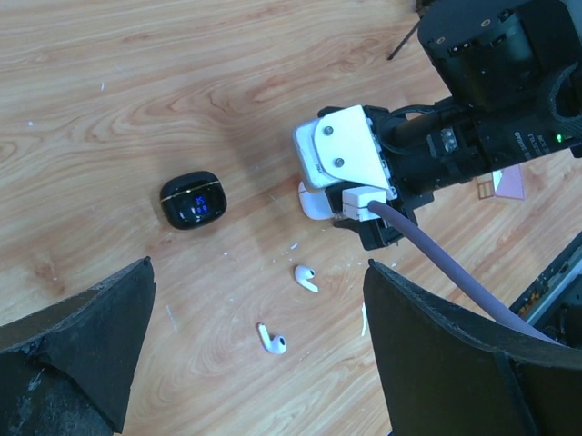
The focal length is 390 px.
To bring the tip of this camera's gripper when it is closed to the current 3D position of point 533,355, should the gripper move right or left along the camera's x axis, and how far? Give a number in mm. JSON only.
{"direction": "right", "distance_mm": 55}

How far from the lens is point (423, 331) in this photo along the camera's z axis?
9.8 centimetres

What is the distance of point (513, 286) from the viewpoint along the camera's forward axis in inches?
21.12

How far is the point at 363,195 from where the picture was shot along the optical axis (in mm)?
237

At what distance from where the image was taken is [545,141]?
234mm

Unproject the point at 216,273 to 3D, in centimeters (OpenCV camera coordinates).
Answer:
(-6.5, 4.8, 33.7)

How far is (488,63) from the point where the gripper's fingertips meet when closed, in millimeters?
160

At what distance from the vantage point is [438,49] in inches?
8.28

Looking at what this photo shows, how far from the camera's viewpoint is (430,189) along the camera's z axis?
289 mm

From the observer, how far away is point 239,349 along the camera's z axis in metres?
0.34

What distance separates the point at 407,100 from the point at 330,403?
0.36 meters

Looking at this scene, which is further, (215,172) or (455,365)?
(215,172)

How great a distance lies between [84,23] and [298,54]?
0.21 m

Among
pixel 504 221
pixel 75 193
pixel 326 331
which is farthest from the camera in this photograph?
pixel 504 221

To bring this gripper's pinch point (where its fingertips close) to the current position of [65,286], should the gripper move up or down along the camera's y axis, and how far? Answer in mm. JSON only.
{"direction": "down", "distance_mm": 32}

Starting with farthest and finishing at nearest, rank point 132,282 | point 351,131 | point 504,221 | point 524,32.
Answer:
point 504,221
point 351,131
point 524,32
point 132,282

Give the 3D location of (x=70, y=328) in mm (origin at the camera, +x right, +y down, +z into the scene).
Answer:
(-47, 24, 80)

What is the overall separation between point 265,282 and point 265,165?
0.11m

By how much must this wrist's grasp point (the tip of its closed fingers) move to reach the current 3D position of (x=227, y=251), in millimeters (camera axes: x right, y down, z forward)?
(-44, 11, 197)

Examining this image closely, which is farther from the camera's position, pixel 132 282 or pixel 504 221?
pixel 504 221

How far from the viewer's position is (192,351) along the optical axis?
12.39 inches

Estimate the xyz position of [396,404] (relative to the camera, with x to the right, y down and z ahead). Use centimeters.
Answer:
(3.0, 5.4, 11.4)

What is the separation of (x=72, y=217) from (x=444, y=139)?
272 mm

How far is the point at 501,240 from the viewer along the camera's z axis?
54.1 cm

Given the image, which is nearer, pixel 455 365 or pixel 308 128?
pixel 455 365

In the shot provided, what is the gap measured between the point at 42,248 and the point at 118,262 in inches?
2.15

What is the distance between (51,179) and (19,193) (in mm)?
24
